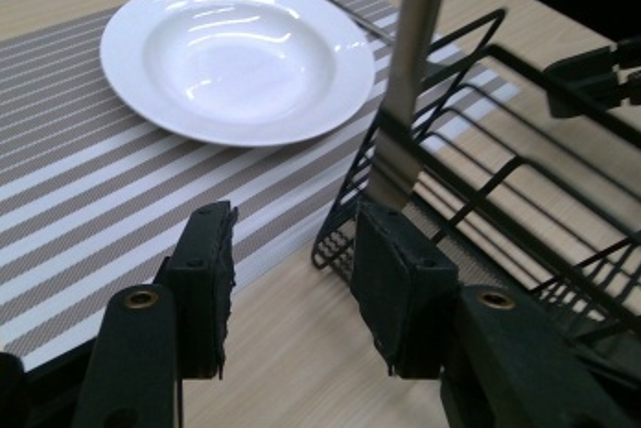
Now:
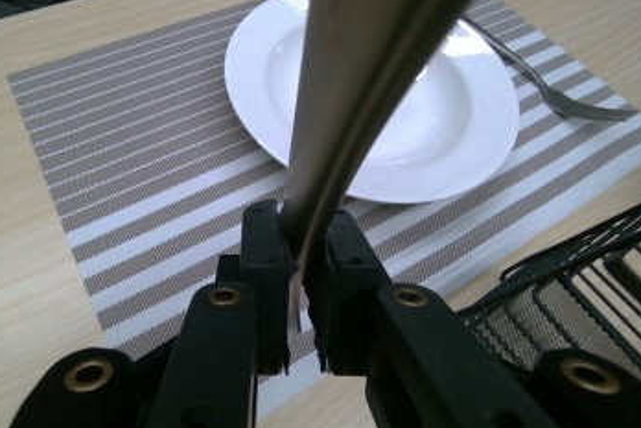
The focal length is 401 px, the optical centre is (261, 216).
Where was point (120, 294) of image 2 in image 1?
[0, 260]
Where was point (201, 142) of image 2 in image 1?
[85, 122]
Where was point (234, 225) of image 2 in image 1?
[117, 189]
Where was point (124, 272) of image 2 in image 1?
[5, 240]
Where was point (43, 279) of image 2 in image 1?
out of view
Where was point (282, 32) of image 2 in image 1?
[157, 19]
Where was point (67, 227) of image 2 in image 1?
out of view
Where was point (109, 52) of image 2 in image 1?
out of view
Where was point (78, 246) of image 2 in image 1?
out of view
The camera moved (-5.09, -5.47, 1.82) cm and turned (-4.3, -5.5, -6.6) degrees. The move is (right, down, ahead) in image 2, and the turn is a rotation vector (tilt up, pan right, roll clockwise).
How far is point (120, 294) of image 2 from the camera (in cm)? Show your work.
Match in image 1: (0, 260)
Lens distortion: small
Without the rotation = (0, 260) rotated by (4.3, 5.5, 6.6) degrees = (51, 202)
Disparity in y = 202 − 294 = -92 px
Pixels from centre = 202 − 216 = -14 px
Depth = (focal length × move down − pixels from centre × move ahead) ÷ disparity = (401 × (-5.47) − (-14) × 1.82) ÷ (-92) = (-2193.47 − (-25.48)) ÷ (-92) = -2167.99 ÷ (-92) = 23.6 cm
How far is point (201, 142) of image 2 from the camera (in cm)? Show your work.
Match in image 1: (85, 122)
Lens distortion: small
Without the rotation = (85, 122) rotated by (4.3, 5.5, 6.6) degrees = (139, 76)
Disparity in y = 76 − 142 = -66 px
Pixels from centre = 76 − 216 = -140 px
Depth = (focal length × move down − pixels from centre × move ahead) ÷ disparity = (401 × (-5.47) − (-140) × 1.82) ÷ (-66) = (-2193.47 − (-254.8)) ÷ (-66) = -1938.67 ÷ (-66) = 29.4 cm
